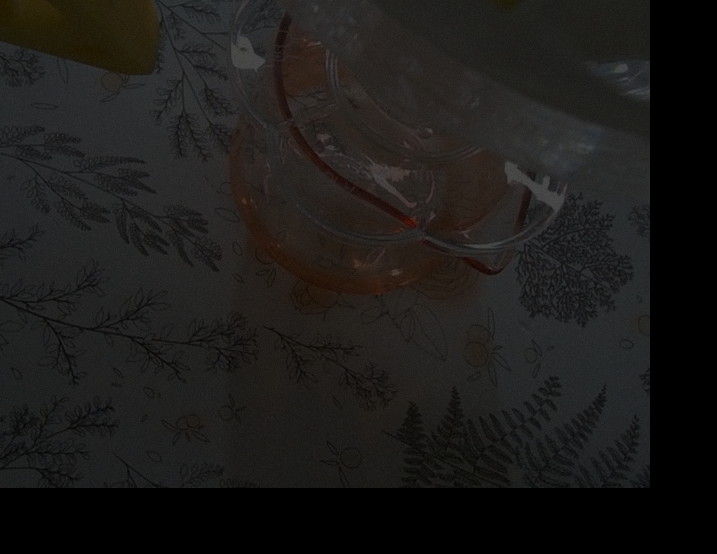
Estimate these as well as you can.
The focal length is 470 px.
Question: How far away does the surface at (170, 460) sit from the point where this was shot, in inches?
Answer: The camera is 7.0 in from the surface at (170, 460).

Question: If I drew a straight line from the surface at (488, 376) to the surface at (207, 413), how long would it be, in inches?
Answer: 4.6 in

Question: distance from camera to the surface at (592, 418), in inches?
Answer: It's 8.1 in away.

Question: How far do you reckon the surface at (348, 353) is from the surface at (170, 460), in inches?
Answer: Approximately 3.1 in.

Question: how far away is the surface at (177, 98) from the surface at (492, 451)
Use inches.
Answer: That's roughly 7.8 in.

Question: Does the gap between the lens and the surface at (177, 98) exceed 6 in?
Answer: yes

